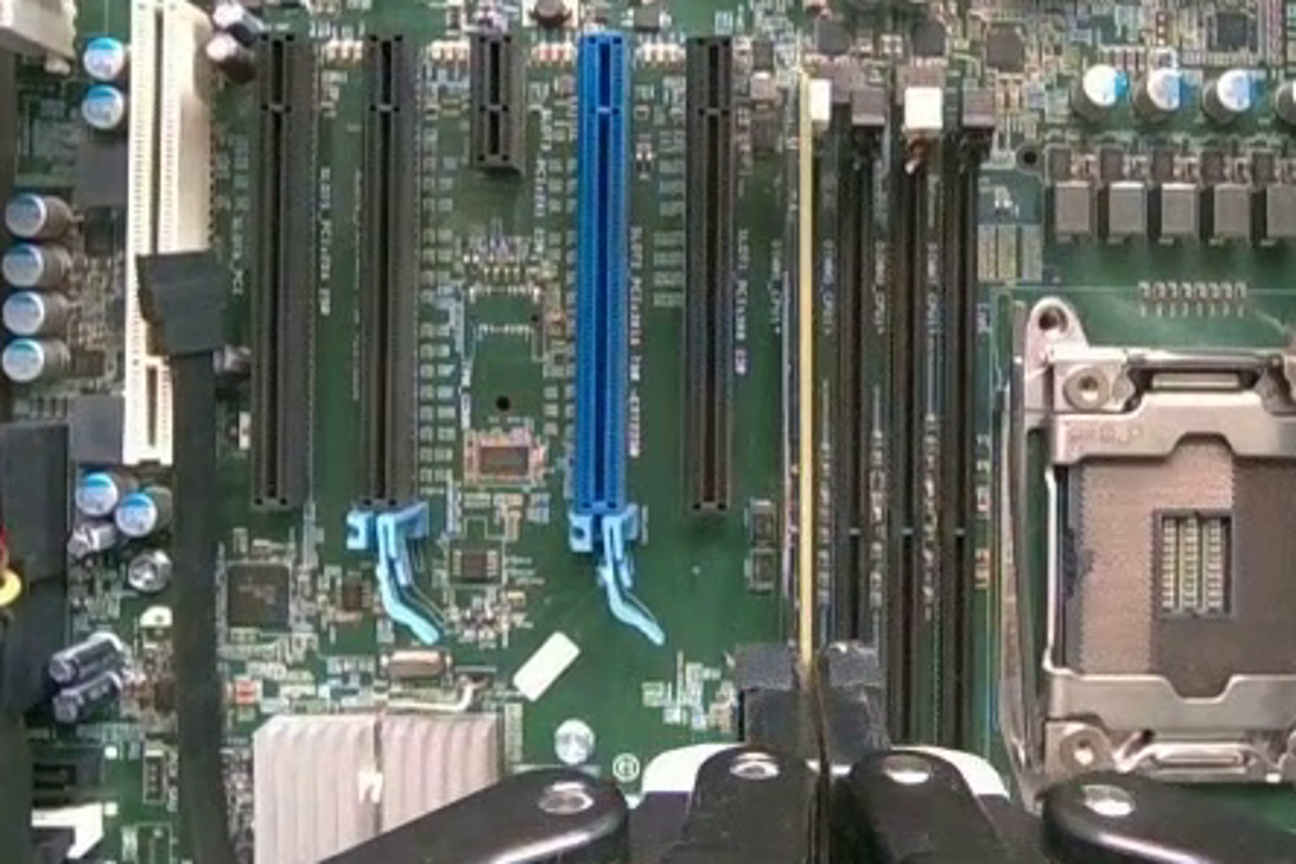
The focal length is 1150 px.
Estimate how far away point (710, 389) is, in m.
0.221
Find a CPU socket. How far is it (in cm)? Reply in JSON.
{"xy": [1198, 491], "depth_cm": 22.5}
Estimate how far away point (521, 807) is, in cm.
9.8
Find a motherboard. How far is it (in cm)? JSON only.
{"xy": [745, 252], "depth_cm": 22.6}
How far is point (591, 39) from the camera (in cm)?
21.7
